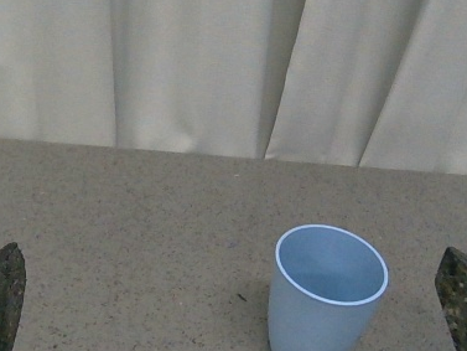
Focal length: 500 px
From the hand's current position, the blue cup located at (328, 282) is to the right.
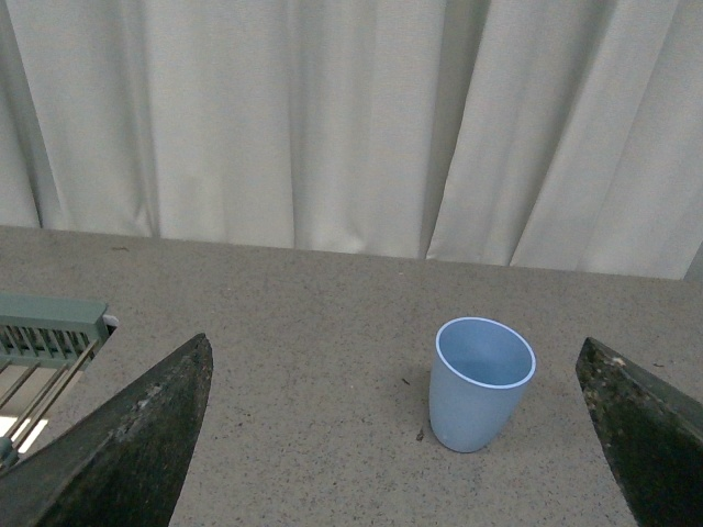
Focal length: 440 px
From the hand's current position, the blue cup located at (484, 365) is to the right.
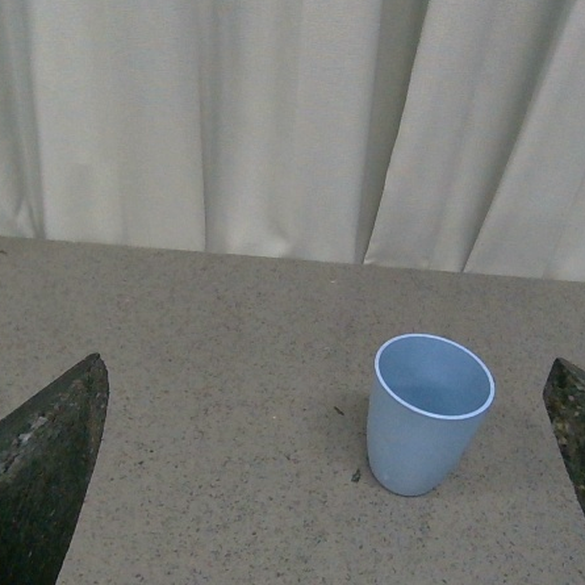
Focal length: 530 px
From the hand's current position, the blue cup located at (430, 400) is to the right.
